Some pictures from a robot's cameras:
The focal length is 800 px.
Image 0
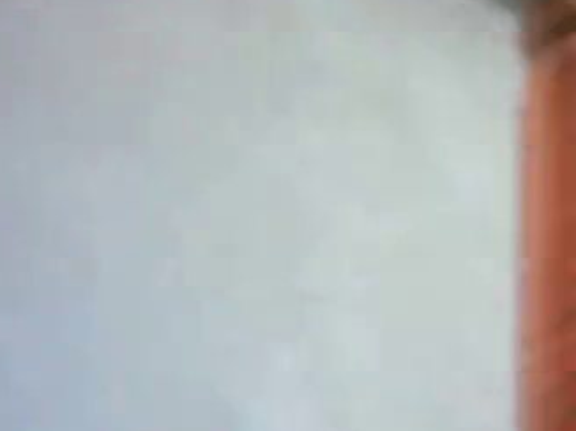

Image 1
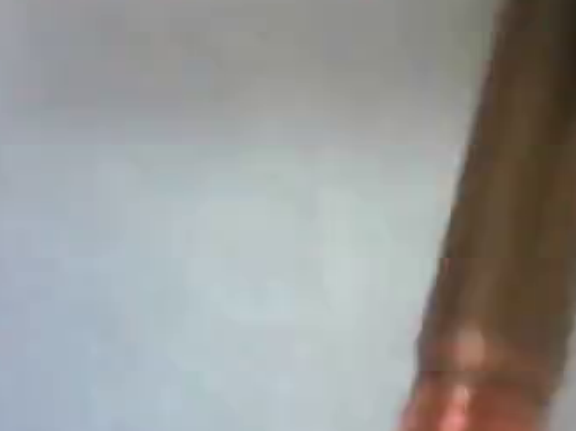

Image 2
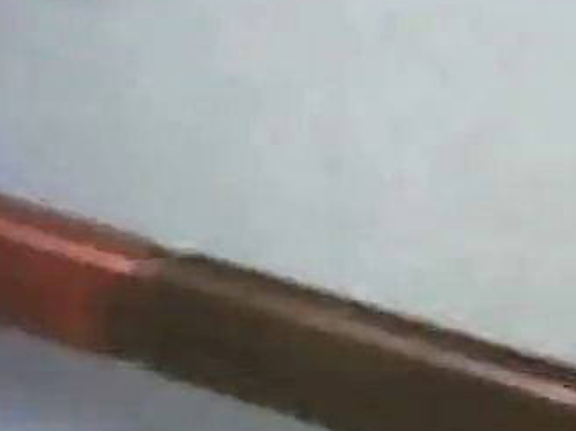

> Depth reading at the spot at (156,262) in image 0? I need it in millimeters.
143 millimeters
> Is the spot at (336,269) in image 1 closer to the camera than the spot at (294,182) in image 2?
yes
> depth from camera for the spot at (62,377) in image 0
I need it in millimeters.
158 millimeters
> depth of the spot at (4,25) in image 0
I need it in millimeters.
128 millimeters
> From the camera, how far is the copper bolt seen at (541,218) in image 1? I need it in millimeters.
109 millimeters
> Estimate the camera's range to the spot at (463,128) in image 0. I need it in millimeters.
123 millimeters
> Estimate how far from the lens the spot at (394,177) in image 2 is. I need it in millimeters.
175 millimeters
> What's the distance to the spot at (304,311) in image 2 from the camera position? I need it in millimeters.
170 millimeters
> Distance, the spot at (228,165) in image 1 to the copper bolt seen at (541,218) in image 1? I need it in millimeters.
58 millimeters
